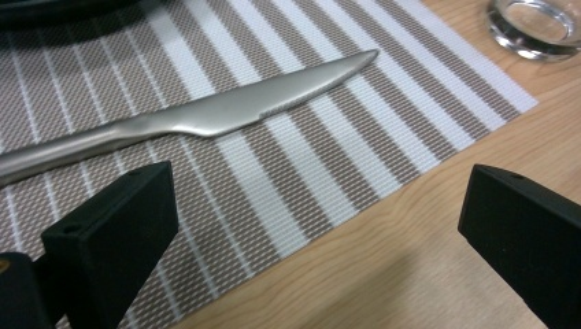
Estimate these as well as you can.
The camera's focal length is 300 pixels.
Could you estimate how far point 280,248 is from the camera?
11 cm

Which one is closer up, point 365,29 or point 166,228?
point 166,228

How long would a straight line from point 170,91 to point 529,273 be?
14 cm

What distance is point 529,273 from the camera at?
7 cm

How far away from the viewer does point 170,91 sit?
14 cm

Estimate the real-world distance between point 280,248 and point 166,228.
4 cm

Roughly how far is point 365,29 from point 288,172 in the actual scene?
10 cm

